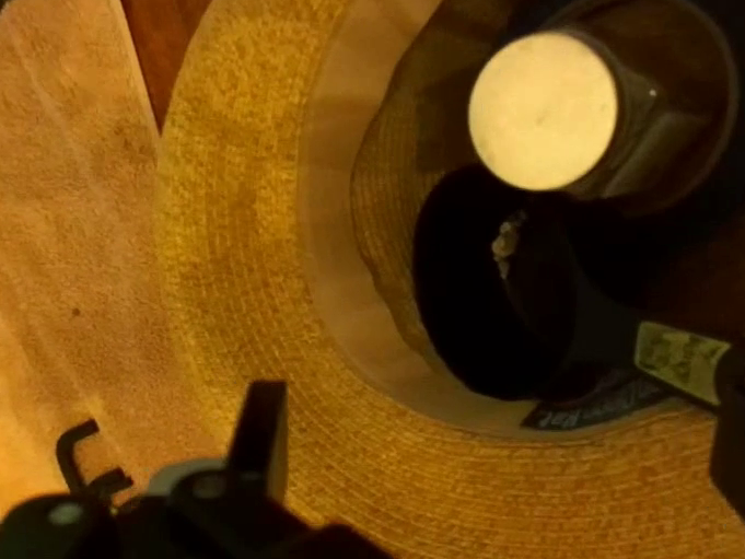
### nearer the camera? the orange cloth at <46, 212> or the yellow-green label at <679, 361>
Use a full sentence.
The nearer to the camera, of the orange cloth at <46, 212> and the yellow-green label at <679, 361>, is the yellow-green label.

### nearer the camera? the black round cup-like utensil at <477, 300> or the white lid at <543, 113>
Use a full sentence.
The nearer to the camera, of the black round cup-like utensil at <477, 300> and the white lid at <543, 113>, is the white lid.

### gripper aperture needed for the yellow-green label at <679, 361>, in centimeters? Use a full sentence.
The estimated width of the yellow-green label at <679, 361> is 1.5 cm.

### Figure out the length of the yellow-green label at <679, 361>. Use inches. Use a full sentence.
In real life, the yellow-green label at <679, 361> is about 0.9 in long.

